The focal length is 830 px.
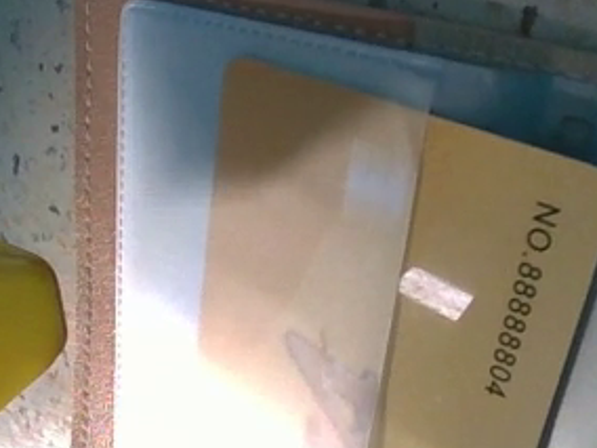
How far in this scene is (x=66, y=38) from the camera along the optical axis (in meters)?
0.144

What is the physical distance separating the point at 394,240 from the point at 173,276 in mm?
44

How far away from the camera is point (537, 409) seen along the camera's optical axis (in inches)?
3.98

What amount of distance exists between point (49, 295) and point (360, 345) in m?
0.045

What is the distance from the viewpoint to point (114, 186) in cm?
14.1

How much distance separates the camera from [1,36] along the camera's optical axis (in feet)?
0.506

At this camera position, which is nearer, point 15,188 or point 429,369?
point 429,369

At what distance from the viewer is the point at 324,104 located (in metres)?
0.110

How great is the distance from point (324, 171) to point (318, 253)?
0.46 inches

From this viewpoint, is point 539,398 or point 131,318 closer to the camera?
point 539,398

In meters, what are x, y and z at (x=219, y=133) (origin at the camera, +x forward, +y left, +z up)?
(0.123, 0.012, 0.013)

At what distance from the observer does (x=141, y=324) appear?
144 millimetres

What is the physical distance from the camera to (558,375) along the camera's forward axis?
9.9 cm

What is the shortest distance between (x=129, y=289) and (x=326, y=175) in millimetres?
50

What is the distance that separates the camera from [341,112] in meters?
0.108

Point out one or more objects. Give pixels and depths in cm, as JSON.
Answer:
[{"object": "tan credit card", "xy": [406, 390], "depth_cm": 11.2}]

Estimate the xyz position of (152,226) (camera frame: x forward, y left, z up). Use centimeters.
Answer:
(13.6, 2.4, 0.0)

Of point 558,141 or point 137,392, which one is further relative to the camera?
point 137,392
